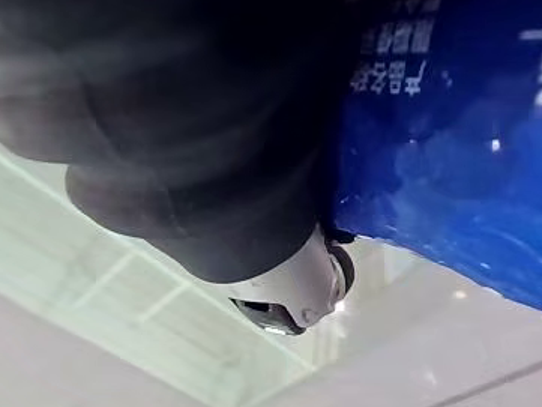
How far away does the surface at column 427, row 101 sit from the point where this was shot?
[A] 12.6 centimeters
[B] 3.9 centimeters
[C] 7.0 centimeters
C
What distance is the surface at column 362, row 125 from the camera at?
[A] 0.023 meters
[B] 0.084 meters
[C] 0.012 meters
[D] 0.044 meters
B
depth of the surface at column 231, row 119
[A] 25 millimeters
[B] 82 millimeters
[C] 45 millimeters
B
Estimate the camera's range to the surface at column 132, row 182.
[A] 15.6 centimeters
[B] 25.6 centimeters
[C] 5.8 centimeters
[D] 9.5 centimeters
D
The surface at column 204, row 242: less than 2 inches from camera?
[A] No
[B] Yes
A
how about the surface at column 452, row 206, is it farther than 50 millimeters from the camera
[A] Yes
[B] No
A
